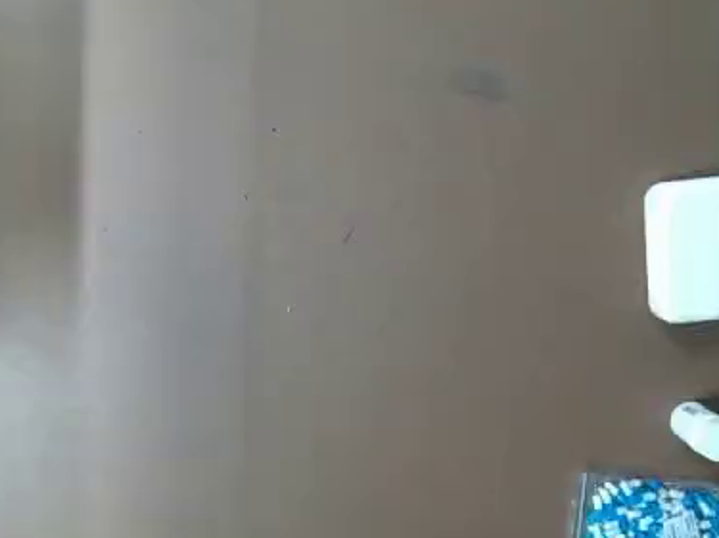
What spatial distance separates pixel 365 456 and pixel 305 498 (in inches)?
2.42

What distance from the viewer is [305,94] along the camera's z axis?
57.5cm

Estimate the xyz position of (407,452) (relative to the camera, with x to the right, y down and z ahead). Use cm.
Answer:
(4.0, 15.2, 60.4)

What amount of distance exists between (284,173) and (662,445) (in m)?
0.38

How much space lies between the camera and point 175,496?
2.004 feet

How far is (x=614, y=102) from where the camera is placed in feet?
1.88

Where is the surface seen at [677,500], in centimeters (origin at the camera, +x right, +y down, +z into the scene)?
(26.4, 19.2, 59.8)

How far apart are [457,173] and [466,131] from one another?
33 millimetres

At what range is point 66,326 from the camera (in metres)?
0.60

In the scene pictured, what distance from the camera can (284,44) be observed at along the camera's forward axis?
1.876ft

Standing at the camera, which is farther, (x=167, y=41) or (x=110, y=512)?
(x=110, y=512)

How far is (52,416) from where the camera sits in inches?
23.87

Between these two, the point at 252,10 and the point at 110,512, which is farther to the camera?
the point at 110,512

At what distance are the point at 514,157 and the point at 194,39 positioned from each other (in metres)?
0.26

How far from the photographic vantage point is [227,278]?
23.29 inches

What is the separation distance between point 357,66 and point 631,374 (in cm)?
32.8

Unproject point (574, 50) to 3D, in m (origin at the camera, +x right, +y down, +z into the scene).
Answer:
(0.164, -0.166, 0.569)

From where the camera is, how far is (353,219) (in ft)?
1.92

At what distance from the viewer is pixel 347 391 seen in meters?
0.60

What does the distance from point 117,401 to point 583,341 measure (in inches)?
15.00
